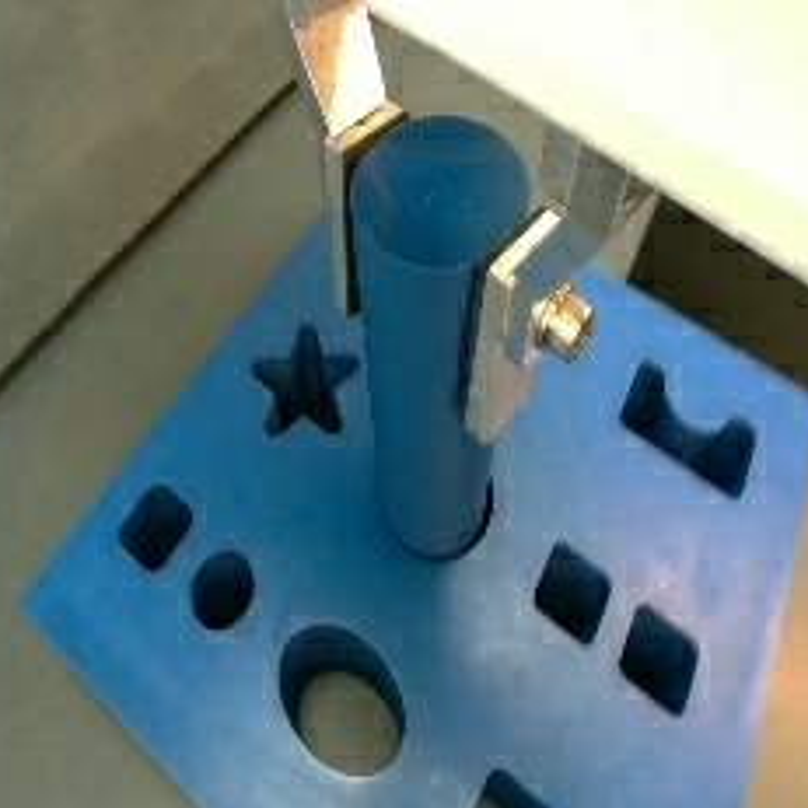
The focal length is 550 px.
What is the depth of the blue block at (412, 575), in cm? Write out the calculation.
Physical size: about 24.4 cm
Edges: (94, 509), (772, 650)
Size in the image = sqrt((772 - 94)^2 + (650 - 509)^2) = 693 px
Distance = focal length * physical size / size in the image = 550 * 24.4 / 693 = 19.4 cm
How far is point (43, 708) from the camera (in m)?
0.223
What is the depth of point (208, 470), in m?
0.210
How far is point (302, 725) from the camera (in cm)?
22.0
